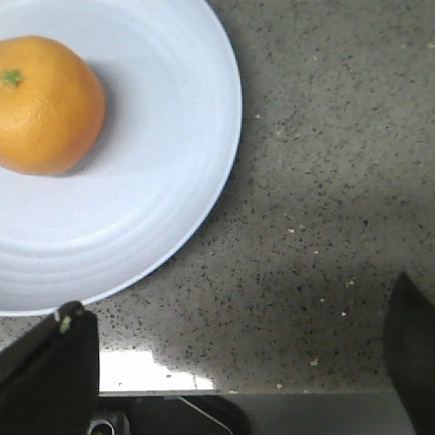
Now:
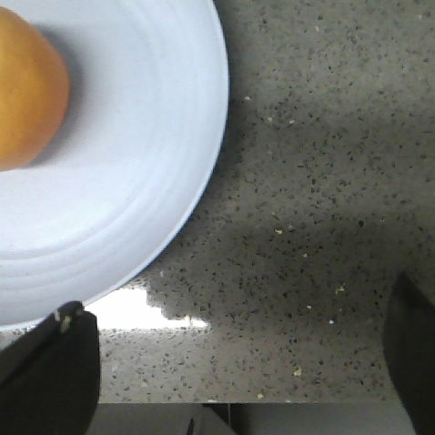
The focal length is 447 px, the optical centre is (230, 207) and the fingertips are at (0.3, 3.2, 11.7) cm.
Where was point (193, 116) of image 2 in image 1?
[212, 129]
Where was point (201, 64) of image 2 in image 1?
[218, 85]
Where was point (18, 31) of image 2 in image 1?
[67, 55]
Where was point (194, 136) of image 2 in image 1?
[213, 144]
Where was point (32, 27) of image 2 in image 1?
[77, 56]
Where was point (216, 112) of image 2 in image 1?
[231, 124]
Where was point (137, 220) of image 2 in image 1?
[163, 220]
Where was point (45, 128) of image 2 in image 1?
[86, 135]
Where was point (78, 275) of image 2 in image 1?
[109, 269]
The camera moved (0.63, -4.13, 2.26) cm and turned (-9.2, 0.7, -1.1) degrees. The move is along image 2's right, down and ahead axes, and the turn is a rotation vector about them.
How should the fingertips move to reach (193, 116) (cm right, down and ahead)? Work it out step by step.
In image 1: (212, 129)
Lens distortion: small
With the camera's turn undone = (212, 129) rotated by (9.2, -0.7, 1.1) degrees = (208, 52)
Shift in y = 52 - 116 = -64 px
Pixels from centre = 52 - 207 = -155 px
Depth = (focal length * move down - pixels from centre * move ahead) / shift = (447 * (-4.13) - (-155) * 2.26) / (-64) = (-1846.11 - (-350.3)) / (-64) = -1495.81 / (-64) = 23.4 cm
Right of the camera = (x - centre x) * depth / focal length = (193 - 230) * 23.4 / 447 = -1.9 cm
Down from the camera = (y - centre y) * depth / focal length = (116 - 207) * 23.4 / 447 = -4.8 cm
From the fingertips = (right, down, depth) - fingertips = (-1.9, -4.8, 23.4) - (0.3, 3.2, 11.7) = (-2.2, -8.0, 11.7) cm
Would closing now pinch that exact spot? no
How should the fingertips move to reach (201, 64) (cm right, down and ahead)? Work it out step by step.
In image 1: (218, 85)
Lens distortion: small
With the camera's turn undone = (218, 85) rotated by (9.2, -0.7, 1.1) degrees = (215, 3)
Shift in y = 3 - 64 = -61 px
Pixels from centre = 3 - 207 = -204 px
Depth = (focal length * move down - pixels from centre * move ahead) / shift = (447 * (-4.13) - (-204) * 2.26) / (-61) = (-1846.11 - (-461.04)) / (-61) = -1385.07 / (-61) = 22.7 cm
Right of the camera = (x - centre x) * depth / focal length = (201 - 230) * 22.7 / 447 = -1.5 cm
Down from the camera = (y - centre y) * depth / focal length = (64 - 207) * 22.7 / 447 = -7.3 cm
From the fingertips = (right, down, depth) - fingertips = (-1.5, -7.3, 22.7) - (0.3, 3.2, 11.7) = (-1.8, -10.5, 11.0) cm
Would closing now pinch that exact spot? no
